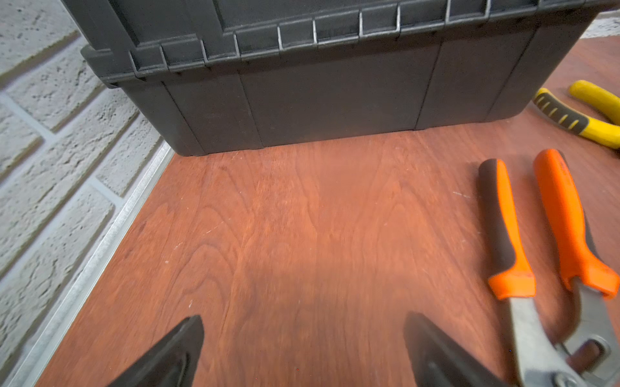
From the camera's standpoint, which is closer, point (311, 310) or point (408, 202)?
point (311, 310)

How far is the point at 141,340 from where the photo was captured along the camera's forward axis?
0.525 ft

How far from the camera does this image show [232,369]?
14.0cm

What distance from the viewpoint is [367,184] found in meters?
0.21

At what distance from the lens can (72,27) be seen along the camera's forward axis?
0.760 feet

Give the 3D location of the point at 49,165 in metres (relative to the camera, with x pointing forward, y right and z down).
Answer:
(0.213, -0.252, -0.032)

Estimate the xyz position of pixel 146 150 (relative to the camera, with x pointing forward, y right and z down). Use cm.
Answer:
(31.7, -23.1, -6.7)

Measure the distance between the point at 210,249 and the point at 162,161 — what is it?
16.6cm

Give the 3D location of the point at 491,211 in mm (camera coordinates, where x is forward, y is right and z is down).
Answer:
(166, 143, 8)

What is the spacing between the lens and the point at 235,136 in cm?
24.5

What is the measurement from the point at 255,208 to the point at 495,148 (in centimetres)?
24.3

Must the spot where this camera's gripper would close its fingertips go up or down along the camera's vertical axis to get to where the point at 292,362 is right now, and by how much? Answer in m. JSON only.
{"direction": "down", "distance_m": 0.047}

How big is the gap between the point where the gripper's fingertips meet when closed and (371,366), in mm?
70

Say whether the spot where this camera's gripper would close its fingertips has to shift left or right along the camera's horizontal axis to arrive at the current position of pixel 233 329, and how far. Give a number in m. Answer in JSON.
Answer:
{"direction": "left", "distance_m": 0.051}

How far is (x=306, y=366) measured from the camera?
136mm

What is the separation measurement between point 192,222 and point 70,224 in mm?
137

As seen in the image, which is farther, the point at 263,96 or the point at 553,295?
the point at 263,96

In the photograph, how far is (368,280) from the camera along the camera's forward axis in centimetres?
16.1

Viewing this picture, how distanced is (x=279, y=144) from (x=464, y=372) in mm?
236

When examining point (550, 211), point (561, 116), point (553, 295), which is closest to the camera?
point (553, 295)

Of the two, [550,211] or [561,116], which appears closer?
[550,211]

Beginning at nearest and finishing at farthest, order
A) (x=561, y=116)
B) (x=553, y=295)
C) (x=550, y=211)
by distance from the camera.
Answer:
(x=553, y=295) → (x=550, y=211) → (x=561, y=116)

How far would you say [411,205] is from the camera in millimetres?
191

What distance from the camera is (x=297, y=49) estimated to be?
0.531ft

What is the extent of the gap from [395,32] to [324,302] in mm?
187

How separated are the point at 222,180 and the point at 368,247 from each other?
16.8 centimetres

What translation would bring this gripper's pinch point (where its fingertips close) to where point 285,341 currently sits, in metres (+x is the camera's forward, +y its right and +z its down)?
(0.050, -0.013, 0.039)
